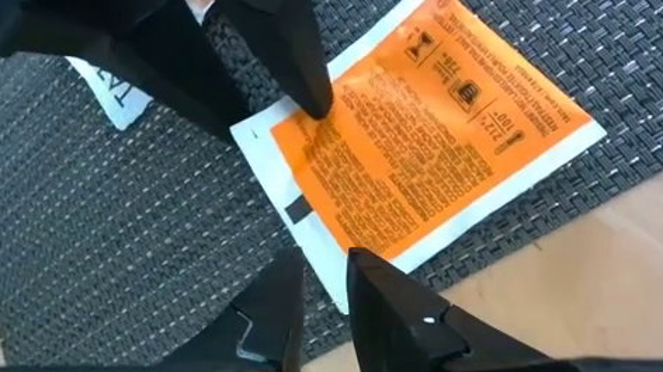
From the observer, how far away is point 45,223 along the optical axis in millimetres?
187

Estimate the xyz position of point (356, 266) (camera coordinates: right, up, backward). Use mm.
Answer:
(5, -17, -99)

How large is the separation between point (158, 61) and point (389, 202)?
0.082 m

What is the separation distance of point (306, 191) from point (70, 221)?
108 mm

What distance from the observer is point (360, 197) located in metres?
0.138

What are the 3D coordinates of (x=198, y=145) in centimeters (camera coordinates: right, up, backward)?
(-4.8, 1.5, -16.3)

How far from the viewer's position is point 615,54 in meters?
0.123

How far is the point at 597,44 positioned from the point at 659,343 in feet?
0.246

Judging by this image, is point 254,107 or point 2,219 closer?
point 254,107

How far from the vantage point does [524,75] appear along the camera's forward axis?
0.126 m

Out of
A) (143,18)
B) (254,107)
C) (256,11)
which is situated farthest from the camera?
(254,107)

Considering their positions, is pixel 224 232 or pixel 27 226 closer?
pixel 224 232

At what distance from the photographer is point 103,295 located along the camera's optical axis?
17.2 centimetres

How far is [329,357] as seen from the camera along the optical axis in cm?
13.9

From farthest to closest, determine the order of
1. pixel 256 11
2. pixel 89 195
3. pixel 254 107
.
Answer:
pixel 89 195 > pixel 254 107 > pixel 256 11

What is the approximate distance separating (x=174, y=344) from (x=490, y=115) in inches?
5.04

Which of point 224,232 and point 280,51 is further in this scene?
point 224,232

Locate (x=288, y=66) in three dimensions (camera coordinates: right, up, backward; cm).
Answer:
(-1.2, 3.2, -12.4)

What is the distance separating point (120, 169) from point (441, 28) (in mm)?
128

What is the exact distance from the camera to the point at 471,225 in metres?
0.127

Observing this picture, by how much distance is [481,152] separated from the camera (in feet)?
0.418

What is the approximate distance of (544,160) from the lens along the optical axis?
122 mm

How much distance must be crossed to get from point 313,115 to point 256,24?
3.3 centimetres
